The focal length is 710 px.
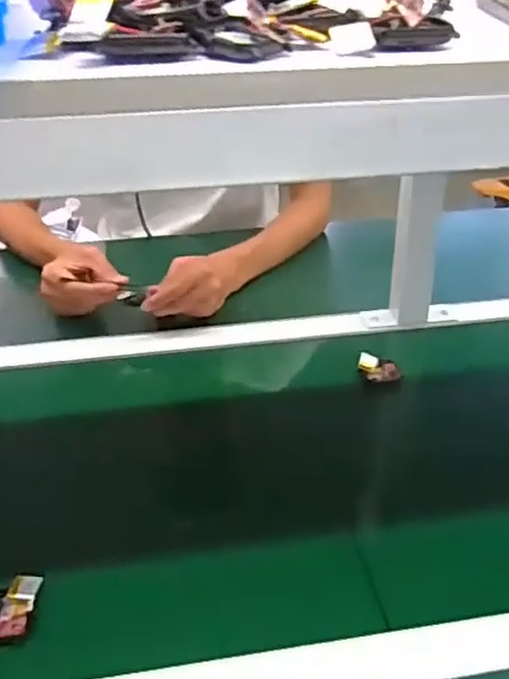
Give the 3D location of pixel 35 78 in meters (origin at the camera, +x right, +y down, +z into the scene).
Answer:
(-0.096, -0.114, 0.300)

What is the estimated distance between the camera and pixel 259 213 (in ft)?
3.566

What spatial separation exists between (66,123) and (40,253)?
2.261 feet

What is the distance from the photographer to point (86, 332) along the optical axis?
92.9 cm

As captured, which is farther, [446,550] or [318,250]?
[318,250]

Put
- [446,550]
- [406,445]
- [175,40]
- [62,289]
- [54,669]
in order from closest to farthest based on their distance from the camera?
[175,40] < [54,669] < [446,550] < [62,289] < [406,445]

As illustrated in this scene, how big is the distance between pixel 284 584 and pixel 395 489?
0.411 metres

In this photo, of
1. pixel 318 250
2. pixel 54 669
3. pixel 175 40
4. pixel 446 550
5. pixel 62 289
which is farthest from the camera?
pixel 318 250

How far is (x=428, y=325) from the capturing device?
88.0 centimetres

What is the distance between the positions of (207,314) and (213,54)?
1.860ft

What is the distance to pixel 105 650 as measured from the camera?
22.41 inches

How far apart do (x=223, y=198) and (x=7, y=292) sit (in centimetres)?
34.7

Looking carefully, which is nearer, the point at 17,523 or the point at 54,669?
the point at 54,669

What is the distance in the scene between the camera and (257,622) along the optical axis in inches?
23.49

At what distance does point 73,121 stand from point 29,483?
0.568 m

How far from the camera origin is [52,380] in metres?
0.882

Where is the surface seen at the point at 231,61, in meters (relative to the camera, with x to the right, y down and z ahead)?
(-0.011, -0.130, 0.320)

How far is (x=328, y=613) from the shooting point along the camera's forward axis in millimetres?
594

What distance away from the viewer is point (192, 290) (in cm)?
85.1

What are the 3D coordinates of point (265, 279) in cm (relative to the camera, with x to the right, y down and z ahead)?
(1.5, -8.5, 99.4)

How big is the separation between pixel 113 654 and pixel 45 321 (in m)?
0.477

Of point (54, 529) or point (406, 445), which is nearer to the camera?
point (54, 529)

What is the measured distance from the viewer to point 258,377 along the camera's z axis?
119.8 cm
